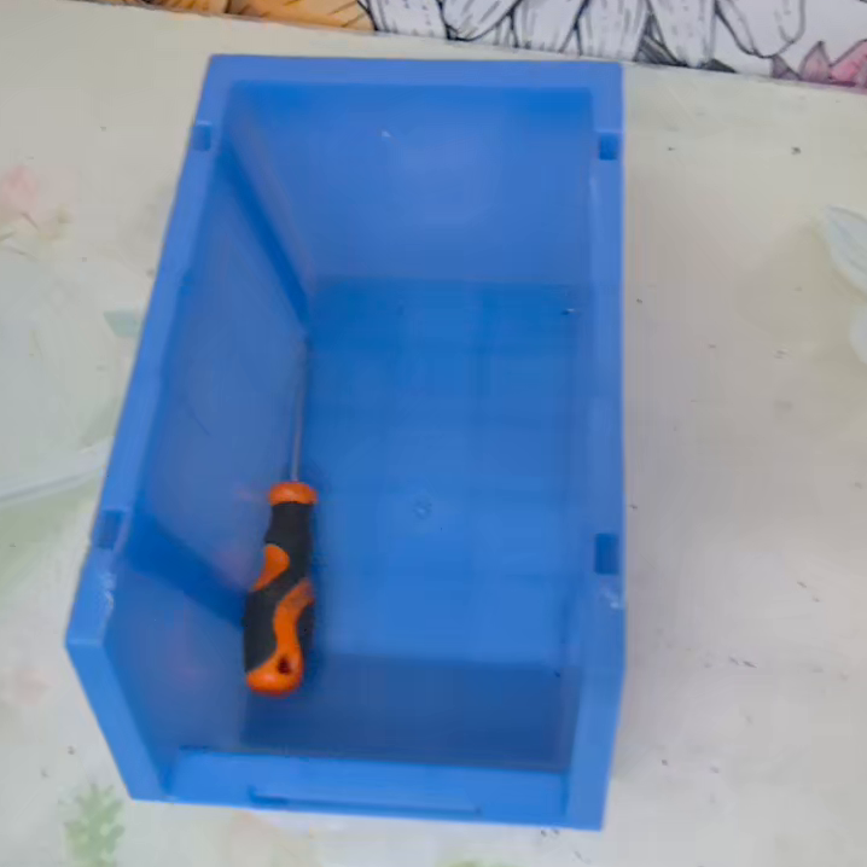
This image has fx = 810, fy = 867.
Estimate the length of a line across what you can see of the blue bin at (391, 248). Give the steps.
Physical span ≈ 23.9 cm
Edges: (336, 810), (381, 62)
Apparent span = √((381 - 336)² + (810 - 62)²) = 749 px
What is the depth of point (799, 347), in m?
0.372
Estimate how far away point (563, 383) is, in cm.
36.6
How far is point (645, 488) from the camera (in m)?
0.350
